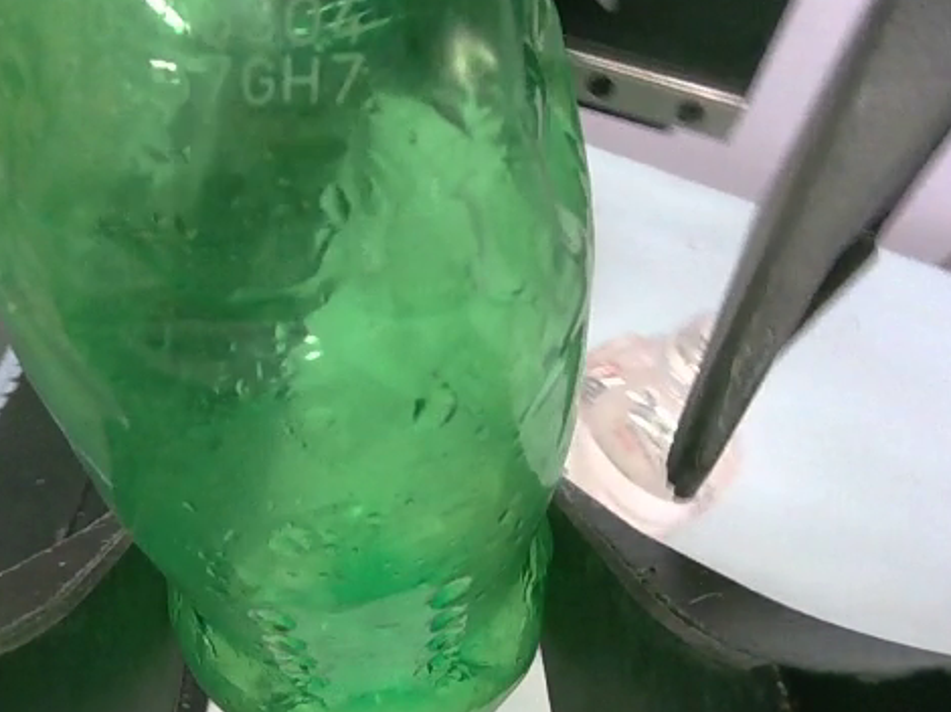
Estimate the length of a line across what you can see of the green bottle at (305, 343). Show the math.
Actual span ≈ 5.6 cm
Endpoints: (15, 343), (583, 343)
Span in pixels = 583 - 15 = 568 px
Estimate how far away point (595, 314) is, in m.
0.623
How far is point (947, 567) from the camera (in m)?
0.573
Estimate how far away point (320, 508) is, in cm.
7.4
